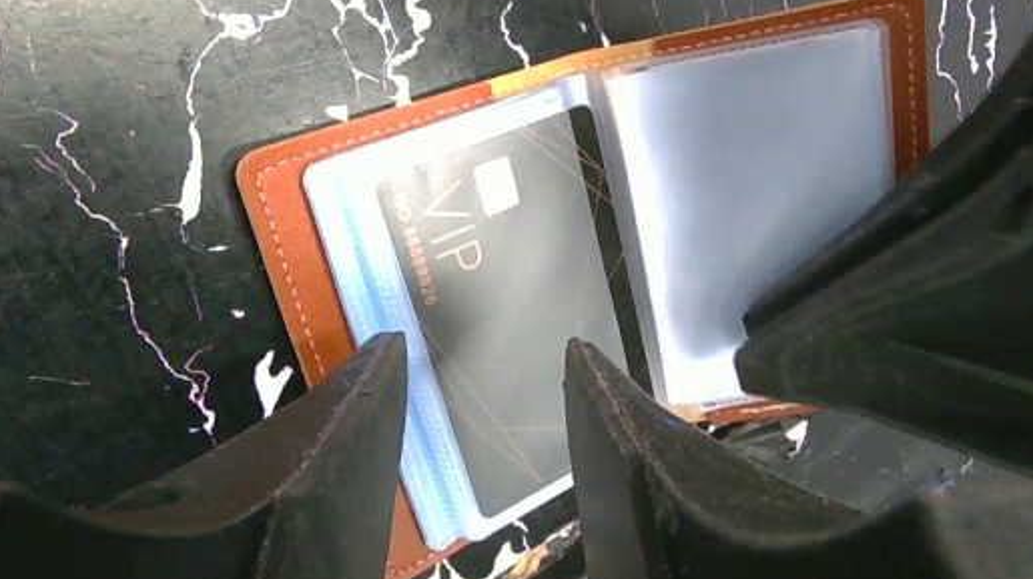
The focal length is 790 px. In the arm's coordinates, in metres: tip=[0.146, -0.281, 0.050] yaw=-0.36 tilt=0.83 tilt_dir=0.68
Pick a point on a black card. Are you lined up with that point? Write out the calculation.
Black card: pixel (508, 319)
Where the gripper would land if lowered vertically: (433, 331)
Error right in the image ≈ 0.018 m
Error up in the image ≈ 0.001 m
Image right, in the arm's axes = (cos(yaw), sin(yaw)) = (cos(-0.36), sin(-0.36)) = (0.936, -0.352)
Image up, in the arm's axes = (-sin(yaw), cos(yaw)) = (0.352, 0.936)
Move = error right × image right + error up × image up = 0.018 × (0.936, -0.352) + 0.001 × (0.352, 0.936) = (0.017, -0.005) m
Goal = tip + move = (0.146, -0.281) + (0.017, -0.005) = (0.163, -0.286) m
Distance to move = √(0.017² + (-0.005)²) = 0.018 m
Lined up (within 0.02 m)? 0.018 < 0.02, so yes
